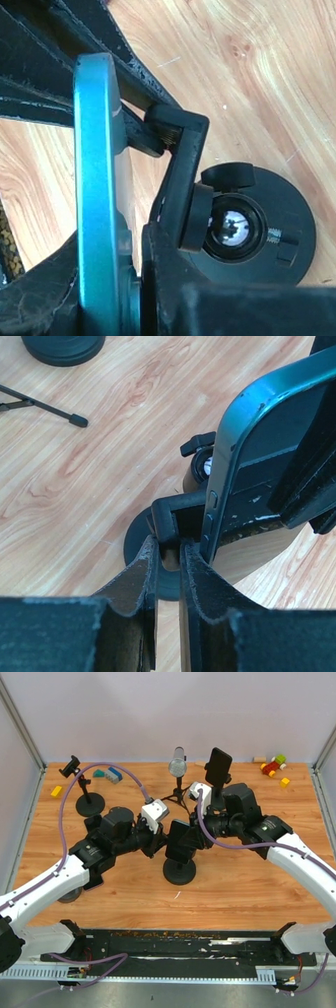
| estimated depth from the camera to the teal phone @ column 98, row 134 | 83 mm |
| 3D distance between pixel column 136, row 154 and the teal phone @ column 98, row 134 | 321 mm |
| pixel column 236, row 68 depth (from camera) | 398 mm |
